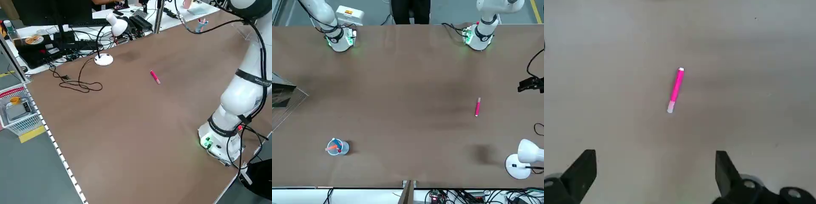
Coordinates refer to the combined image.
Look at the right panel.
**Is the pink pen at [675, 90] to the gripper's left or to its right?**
Right.

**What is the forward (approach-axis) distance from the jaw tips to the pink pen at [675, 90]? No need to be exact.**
About 41 cm.

